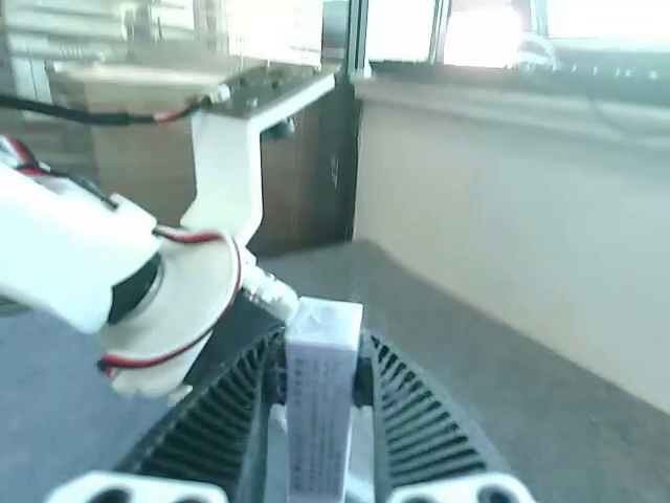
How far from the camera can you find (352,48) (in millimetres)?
794

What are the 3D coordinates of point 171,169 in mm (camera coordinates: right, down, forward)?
(-269, -126, 720)

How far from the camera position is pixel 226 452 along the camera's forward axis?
0.281 ft

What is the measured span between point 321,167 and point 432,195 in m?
0.25

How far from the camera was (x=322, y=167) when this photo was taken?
860 millimetres

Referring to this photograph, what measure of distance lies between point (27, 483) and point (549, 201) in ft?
1.84

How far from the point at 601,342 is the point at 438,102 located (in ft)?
1.19

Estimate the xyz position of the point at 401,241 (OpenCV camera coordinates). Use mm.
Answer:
(88, -17, 773)

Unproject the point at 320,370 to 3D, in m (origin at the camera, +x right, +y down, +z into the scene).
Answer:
(-0.007, 0.029, 0.117)

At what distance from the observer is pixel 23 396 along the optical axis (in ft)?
1.41

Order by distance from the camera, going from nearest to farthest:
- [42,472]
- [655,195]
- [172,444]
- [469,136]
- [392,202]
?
[172,444] → [42,472] → [655,195] → [469,136] → [392,202]

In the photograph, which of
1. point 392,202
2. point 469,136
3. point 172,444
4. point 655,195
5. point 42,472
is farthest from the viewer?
point 392,202

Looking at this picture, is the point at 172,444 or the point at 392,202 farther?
the point at 392,202

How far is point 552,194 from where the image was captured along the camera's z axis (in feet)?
1.79

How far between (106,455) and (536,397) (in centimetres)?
40.0

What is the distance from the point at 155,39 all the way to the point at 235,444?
2.345 ft

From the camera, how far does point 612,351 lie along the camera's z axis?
51.4 centimetres

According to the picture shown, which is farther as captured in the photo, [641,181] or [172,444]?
[641,181]

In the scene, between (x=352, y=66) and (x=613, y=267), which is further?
(x=352, y=66)

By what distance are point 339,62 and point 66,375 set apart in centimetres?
60.9

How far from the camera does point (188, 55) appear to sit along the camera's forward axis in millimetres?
693

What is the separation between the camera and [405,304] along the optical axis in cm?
65.3

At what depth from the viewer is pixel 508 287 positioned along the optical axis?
0.61 metres
